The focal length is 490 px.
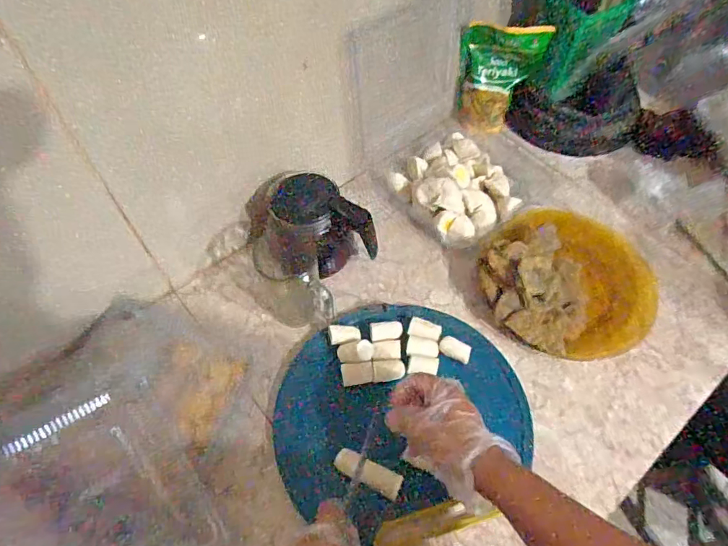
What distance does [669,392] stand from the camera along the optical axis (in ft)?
2.074

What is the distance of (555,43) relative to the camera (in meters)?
0.774

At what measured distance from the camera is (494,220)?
2.410ft

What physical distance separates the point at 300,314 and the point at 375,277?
0.125m

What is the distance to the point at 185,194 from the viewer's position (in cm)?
68.6

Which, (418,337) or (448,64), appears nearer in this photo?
(418,337)

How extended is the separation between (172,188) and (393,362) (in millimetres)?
385

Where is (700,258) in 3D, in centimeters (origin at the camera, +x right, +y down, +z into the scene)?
(50.7, -2.1, 73.3)

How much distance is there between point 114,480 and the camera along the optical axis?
521mm

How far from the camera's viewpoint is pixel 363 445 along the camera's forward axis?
1.887 feet

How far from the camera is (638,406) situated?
2.041ft

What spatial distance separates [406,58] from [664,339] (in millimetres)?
548

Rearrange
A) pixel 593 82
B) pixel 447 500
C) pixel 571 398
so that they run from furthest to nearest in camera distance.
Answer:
pixel 593 82
pixel 571 398
pixel 447 500

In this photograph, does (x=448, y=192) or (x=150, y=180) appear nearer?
(x=150, y=180)

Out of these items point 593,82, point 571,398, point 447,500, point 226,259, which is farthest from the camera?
point 593,82

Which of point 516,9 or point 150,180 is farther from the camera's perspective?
point 516,9

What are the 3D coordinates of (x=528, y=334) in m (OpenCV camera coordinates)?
(0.214, 0.080, 0.633)

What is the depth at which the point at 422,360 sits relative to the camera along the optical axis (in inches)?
24.57

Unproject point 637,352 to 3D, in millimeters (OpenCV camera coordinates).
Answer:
(369, 108, 656)

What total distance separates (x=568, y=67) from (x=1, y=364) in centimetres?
89.2

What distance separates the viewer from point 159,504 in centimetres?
52.1

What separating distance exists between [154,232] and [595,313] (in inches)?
24.25

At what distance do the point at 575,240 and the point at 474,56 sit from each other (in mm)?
342
